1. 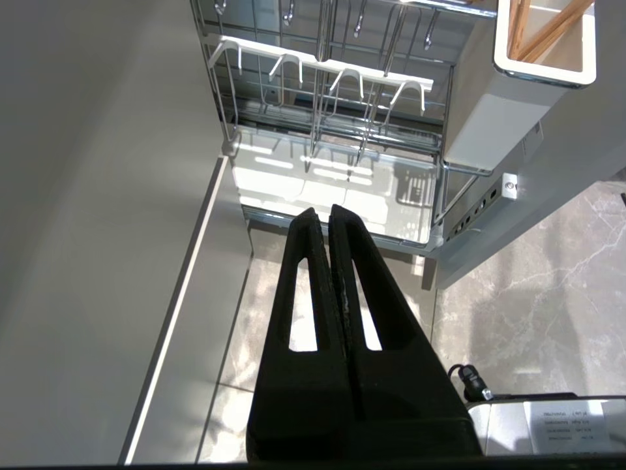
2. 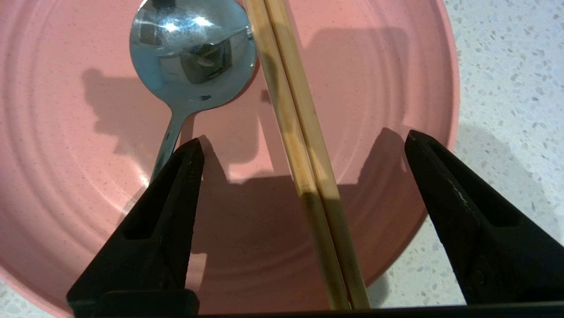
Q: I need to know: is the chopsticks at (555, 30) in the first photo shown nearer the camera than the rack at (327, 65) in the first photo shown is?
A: yes
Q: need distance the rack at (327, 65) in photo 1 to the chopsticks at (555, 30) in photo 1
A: 0.205 meters
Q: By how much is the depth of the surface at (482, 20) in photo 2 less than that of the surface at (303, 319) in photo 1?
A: 0.709 meters
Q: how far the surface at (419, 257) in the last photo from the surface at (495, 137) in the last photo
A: 0.087 meters
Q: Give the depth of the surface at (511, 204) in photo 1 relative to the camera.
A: 0.499 meters
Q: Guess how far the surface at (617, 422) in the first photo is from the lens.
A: 0.573 meters
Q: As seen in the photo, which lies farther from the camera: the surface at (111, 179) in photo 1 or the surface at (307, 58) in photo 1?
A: the surface at (307, 58) in photo 1
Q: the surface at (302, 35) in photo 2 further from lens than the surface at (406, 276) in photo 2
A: no
